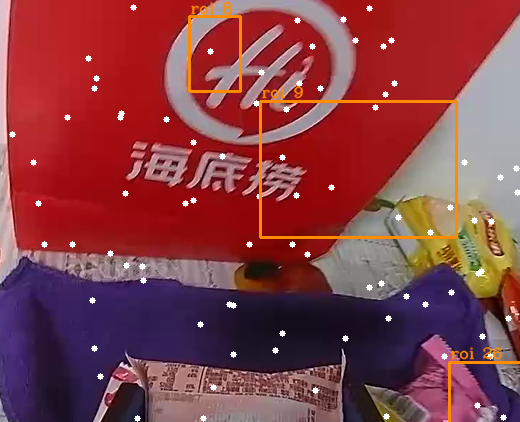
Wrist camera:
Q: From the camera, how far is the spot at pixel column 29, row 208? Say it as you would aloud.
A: twenty-three centimetres
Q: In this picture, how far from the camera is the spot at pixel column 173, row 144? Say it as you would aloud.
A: twenty-one centimetres
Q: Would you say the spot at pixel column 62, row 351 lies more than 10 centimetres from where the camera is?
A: yes
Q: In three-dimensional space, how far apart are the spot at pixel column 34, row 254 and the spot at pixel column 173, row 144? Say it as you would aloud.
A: twelve centimetres
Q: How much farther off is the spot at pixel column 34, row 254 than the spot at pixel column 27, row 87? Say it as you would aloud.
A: eight centimetres
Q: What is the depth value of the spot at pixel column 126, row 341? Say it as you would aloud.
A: twenty-two centimetres
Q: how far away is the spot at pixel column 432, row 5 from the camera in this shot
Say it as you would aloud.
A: seventeen centimetres
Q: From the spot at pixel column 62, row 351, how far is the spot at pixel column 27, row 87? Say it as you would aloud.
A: thirteen centimetres
